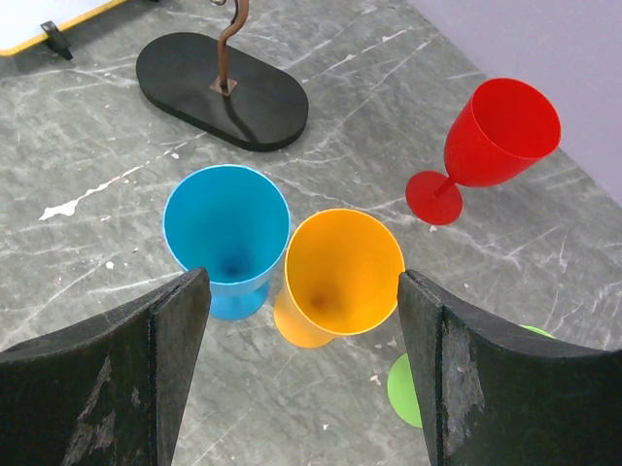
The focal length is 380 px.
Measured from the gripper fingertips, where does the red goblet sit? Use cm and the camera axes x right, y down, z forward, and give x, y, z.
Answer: (18.8, -11.6, 22.2)
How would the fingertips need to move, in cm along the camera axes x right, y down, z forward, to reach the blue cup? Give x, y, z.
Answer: (-7.4, -2.2, 16.8)
